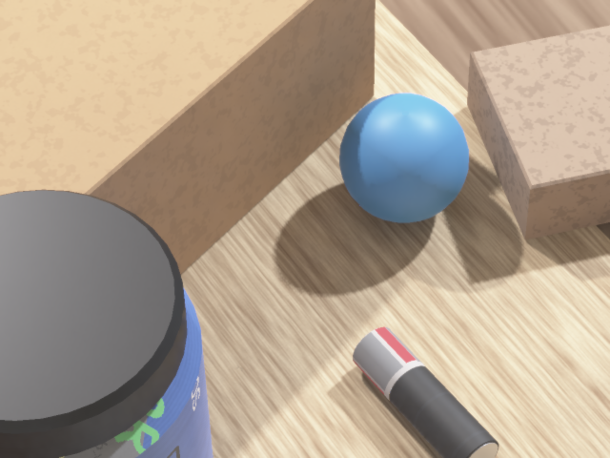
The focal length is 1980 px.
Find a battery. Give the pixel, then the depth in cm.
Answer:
(422, 397), 55.7 cm

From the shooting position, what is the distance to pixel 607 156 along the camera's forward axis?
599mm

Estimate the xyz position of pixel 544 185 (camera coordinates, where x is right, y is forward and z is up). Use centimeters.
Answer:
(7.2, 59.3, 1.3)

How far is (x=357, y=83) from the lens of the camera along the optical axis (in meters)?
0.638

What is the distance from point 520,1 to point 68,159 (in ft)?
0.669

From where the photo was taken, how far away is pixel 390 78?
658 mm

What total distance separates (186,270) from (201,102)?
65 millimetres

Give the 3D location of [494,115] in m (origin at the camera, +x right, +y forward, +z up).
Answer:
(0.059, 0.617, 0.035)

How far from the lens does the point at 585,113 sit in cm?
61.1

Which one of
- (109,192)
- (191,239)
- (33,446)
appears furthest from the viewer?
(191,239)

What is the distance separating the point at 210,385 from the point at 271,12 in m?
0.111

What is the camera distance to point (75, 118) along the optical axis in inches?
21.92

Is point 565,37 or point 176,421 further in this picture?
point 565,37

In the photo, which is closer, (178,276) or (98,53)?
(178,276)

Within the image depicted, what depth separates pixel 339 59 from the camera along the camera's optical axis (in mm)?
619

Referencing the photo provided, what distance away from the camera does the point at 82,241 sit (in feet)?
1.503

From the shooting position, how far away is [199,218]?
1.957 ft

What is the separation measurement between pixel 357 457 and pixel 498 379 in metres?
0.049
